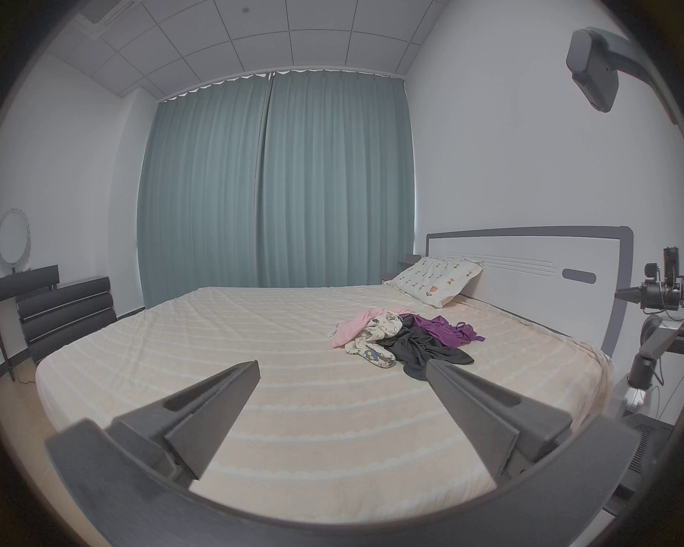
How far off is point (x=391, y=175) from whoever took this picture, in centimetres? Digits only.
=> 177.8
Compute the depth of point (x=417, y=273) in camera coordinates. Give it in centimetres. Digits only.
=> 137.0
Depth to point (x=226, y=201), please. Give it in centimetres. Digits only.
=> 163.5
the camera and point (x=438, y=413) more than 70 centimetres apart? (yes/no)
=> No.
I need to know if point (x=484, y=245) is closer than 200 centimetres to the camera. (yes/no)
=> Yes.
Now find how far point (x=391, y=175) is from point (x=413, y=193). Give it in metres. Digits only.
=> 0.300
